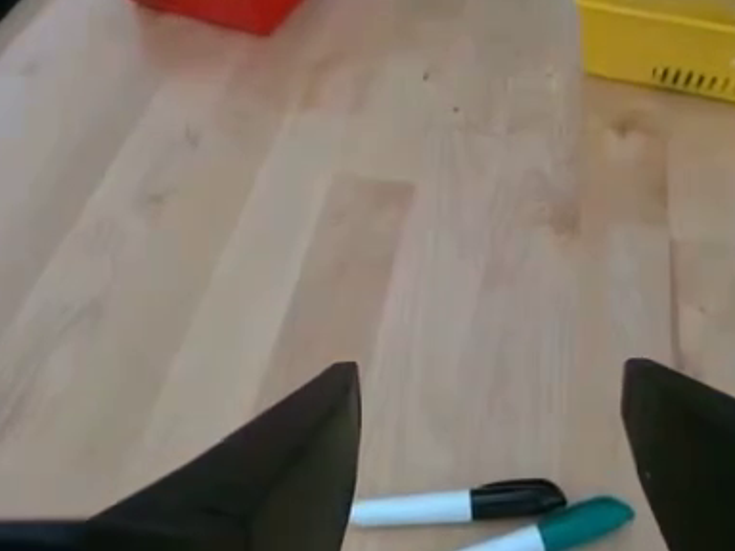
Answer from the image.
<question>Side offset from my fingertips to the black cap seen at column 521, row 498?</question>
<answer>right 2.7 centimeters</answer>
<question>Along the approach axis only, how far from the fingertips to the black cap seen at column 521, row 498?</question>
<answer>10.8 centimeters</answer>
